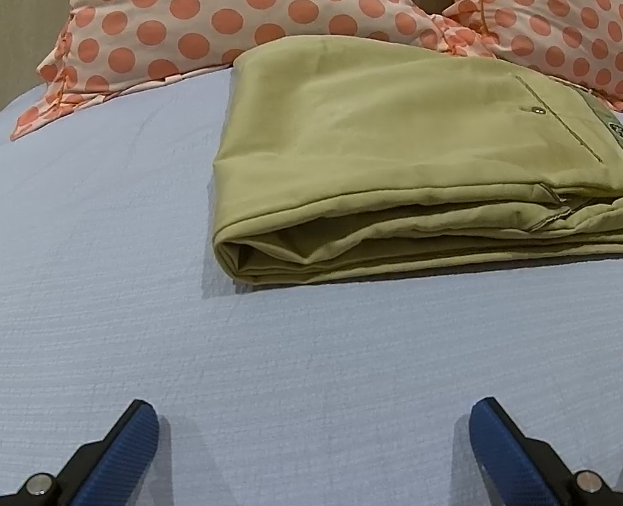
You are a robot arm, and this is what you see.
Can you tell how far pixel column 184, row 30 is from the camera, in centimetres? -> 29.3
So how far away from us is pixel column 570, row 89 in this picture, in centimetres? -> 26.8
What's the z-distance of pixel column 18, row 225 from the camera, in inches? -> 7.2
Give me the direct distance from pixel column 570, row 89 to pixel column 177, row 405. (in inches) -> 15.4
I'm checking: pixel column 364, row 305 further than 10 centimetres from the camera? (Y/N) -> Y
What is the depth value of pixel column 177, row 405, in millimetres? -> 111
